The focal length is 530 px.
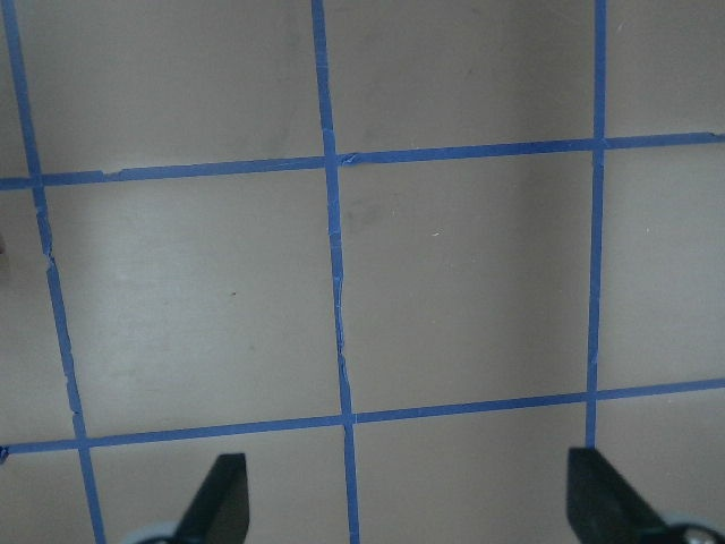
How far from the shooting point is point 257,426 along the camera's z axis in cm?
49.2

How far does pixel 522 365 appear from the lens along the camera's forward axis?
1.636 feet

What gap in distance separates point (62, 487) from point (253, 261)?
0.921 feet

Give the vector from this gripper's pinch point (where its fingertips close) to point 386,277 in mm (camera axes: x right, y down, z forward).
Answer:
(8, -55, 311)

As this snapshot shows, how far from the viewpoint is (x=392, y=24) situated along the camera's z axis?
1.411 ft

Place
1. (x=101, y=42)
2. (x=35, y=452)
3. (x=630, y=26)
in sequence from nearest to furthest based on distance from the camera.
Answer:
1. (x=101, y=42)
2. (x=630, y=26)
3. (x=35, y=452)

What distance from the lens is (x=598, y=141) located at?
1.516 feet

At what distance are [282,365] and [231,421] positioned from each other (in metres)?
0.07

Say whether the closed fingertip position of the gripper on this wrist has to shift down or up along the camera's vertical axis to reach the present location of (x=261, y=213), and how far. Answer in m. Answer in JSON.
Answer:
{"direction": "up", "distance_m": 0.109}

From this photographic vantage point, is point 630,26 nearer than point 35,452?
Yes

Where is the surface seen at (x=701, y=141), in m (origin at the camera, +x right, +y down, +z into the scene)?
(0.302, -0.119, 0.468)

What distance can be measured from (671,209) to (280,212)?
1.160 feet

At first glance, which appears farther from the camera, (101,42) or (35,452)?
(35,452)

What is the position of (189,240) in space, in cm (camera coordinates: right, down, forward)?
(-15.0, -2.8, 45.2)

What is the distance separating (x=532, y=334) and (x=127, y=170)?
1.269ft

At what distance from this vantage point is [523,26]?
0.44 m

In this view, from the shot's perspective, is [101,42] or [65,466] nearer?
[101,42]

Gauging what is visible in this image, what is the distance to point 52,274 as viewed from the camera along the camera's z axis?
1.467ft

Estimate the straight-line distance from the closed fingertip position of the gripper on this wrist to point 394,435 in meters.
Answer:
0.36

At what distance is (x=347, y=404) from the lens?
19.41 inches

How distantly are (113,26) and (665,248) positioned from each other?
0.51 metres

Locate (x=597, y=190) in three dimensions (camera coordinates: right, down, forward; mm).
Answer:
(209, -74, 471)

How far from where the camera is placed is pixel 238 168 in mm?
444

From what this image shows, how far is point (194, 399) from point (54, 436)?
0.429 ft

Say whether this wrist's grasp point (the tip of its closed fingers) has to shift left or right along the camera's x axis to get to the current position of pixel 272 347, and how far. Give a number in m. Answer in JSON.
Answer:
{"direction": "left", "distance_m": 0.095}

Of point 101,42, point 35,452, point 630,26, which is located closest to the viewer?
point 101,42

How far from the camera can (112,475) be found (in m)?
0.49
